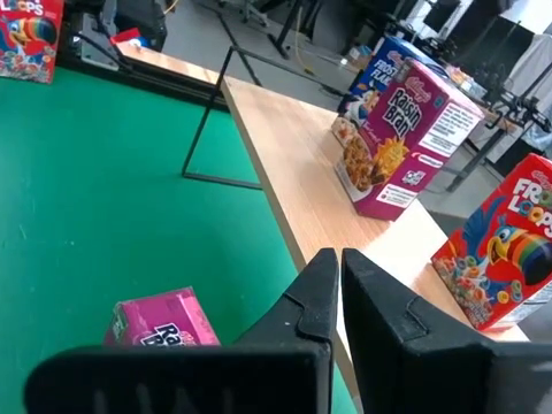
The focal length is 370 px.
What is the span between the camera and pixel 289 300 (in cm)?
7.3

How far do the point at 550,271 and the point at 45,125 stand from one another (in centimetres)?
52.4

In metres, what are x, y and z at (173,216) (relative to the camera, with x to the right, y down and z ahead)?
(-0.116, 0.011, 0.438)

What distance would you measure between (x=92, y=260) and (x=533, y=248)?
0.358m

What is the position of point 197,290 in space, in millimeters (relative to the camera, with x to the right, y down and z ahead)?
(-76, 82, 374)

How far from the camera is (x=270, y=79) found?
11.623 ft

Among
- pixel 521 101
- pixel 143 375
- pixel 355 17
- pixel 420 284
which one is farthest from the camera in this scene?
pixel 355 17

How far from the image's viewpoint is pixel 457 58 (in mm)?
3577

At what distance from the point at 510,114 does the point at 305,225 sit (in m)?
3.546

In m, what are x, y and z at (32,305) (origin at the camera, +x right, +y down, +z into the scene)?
(-0.184, 0.075, 0.299)

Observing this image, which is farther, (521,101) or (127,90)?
(521,101)

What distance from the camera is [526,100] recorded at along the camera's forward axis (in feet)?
10.163

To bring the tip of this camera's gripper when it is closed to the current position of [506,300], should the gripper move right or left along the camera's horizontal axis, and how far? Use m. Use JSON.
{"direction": "right", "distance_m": 0.143}

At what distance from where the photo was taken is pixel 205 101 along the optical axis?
0.672 metres

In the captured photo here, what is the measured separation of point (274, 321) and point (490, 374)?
3.9cm

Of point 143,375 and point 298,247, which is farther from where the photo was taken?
point 298,247

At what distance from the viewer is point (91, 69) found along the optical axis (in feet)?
1.909

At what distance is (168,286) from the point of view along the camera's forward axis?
36.4cm

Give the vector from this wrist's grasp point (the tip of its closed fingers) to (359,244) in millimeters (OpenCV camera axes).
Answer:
(45, 11, 178)

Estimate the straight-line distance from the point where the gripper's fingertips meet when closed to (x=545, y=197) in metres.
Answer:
0.209

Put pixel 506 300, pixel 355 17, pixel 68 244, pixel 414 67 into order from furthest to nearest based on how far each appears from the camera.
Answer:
pixel 355 17 > pixel 68 244 > pixel 414 67 > pixel 506 300

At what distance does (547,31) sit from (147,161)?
4778 mm

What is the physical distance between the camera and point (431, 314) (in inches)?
2.56

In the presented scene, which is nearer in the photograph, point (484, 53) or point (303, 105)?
point (303, 105)

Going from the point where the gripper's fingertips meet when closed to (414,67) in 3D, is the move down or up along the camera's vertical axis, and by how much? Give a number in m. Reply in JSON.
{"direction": "up", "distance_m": 0.136}

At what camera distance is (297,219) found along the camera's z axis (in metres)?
0.275

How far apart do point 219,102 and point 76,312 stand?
464 millimetres
